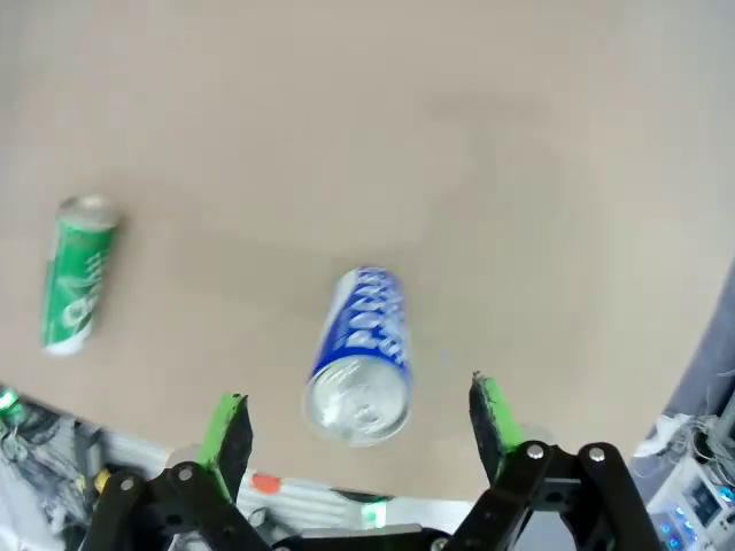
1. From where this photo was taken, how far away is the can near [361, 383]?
19.6 cm
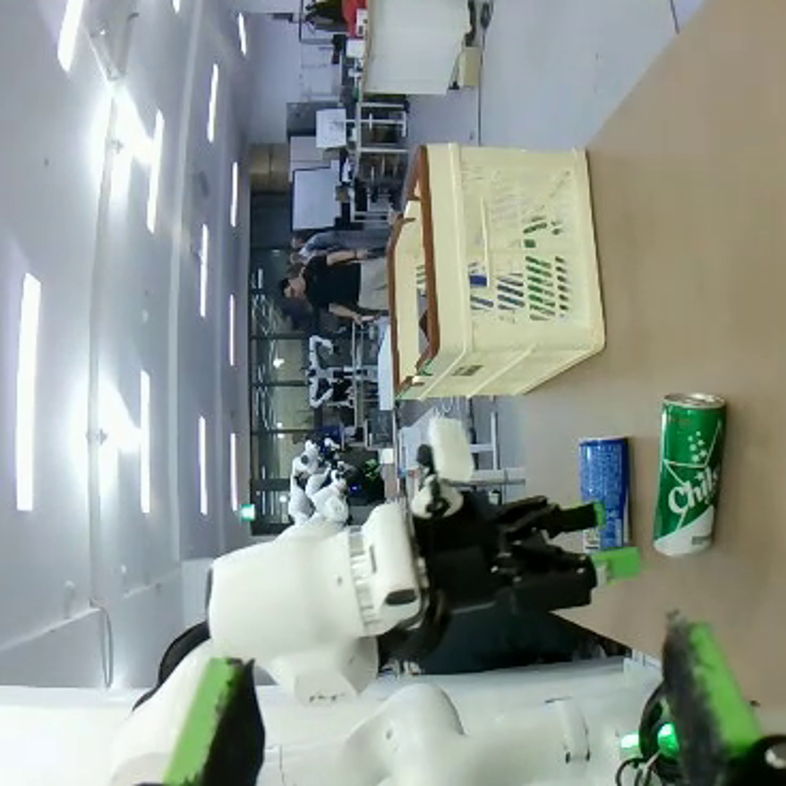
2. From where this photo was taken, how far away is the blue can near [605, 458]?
81.2 cm
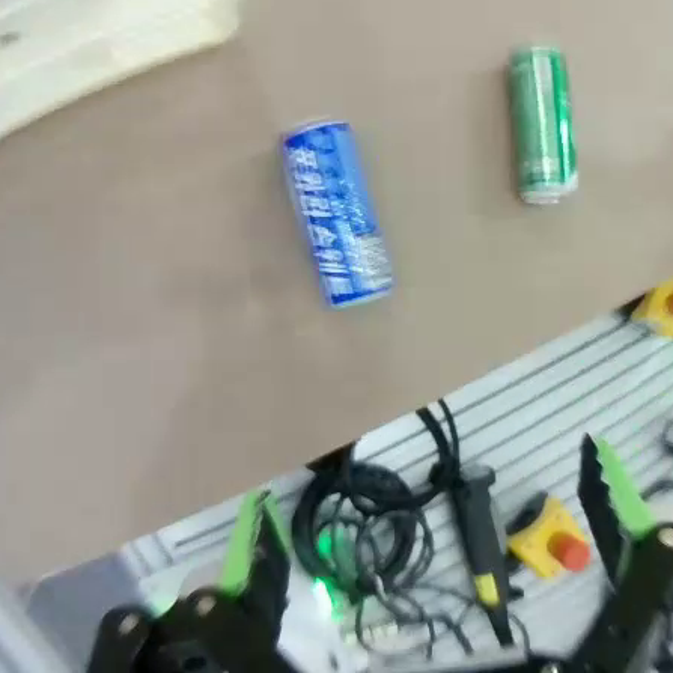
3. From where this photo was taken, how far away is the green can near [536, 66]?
41.9 cm
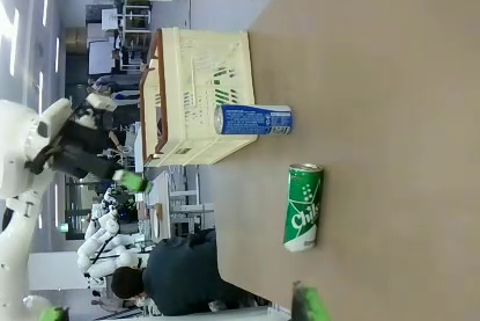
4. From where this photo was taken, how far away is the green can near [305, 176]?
60.9 cm
